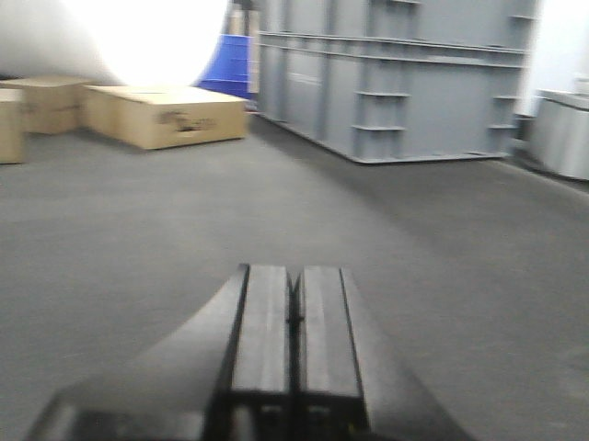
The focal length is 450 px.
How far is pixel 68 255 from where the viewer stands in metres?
0.46

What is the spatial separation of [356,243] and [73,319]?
0.32 m

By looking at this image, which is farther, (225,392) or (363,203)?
(363,203)

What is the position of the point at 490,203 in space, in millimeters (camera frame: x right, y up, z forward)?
(326, -5, 724)

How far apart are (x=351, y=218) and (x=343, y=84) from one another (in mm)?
361

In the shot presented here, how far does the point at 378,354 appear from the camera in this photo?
0.08 meters

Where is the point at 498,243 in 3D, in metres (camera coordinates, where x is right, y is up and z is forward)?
(0.270, -0.054, 0.575)

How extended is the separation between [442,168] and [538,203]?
18.9 centimetres

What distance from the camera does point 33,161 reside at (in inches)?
30.48

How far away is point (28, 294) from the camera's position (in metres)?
0.40

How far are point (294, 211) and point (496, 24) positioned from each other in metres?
0.58

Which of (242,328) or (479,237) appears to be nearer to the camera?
(242,328)

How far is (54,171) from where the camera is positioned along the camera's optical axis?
2.383 feet

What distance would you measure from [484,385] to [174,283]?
27.1cm

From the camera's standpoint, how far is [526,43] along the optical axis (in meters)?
0.90

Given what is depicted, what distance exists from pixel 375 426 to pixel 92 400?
37mm

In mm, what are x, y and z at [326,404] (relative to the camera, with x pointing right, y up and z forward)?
(6, -31, 69)

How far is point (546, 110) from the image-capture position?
96.3 cm

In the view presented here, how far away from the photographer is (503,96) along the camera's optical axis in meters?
0.92

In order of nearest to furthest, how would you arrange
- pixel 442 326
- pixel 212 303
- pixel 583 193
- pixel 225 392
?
1. pixel 225 392
2. pixel 212 303
3. pixel 442 326
4. pixel 583 193

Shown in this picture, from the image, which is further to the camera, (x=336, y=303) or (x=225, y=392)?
(x=336, y=303)

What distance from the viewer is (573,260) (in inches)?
21.24

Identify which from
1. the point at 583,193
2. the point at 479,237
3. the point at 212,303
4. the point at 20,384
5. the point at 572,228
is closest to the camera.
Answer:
the point at 212,303
